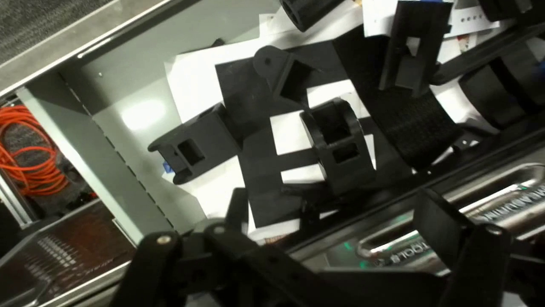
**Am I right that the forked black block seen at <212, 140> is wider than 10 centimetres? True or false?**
False.

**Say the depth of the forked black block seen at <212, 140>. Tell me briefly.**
The distance from the camera to the forked black block seen at <212, 140> is 11 inches.

